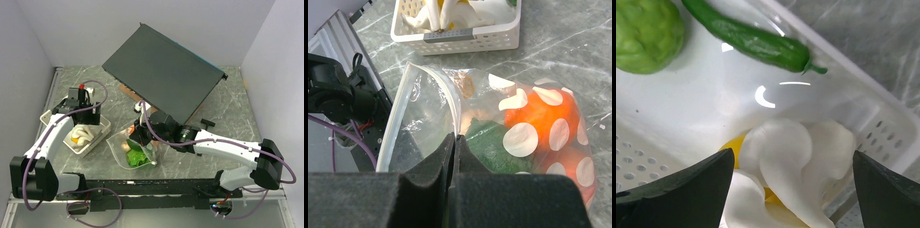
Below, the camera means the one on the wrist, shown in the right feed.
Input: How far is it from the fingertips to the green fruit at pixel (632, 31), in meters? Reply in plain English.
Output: Measured at the fingertips, my distance to the green fruit at pixel (632, 31) is 0.148m.
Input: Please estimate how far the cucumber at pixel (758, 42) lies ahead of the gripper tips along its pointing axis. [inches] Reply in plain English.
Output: Only counting the approach direction, the cucumber at pixel (758, 42) is forward of the fingertip plane by 3.9in.
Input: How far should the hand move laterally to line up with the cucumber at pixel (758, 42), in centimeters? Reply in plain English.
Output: With respect to the gripper tips, the lateral displacement of the cucumber at pixel (758, 42) is 3.2cm left.
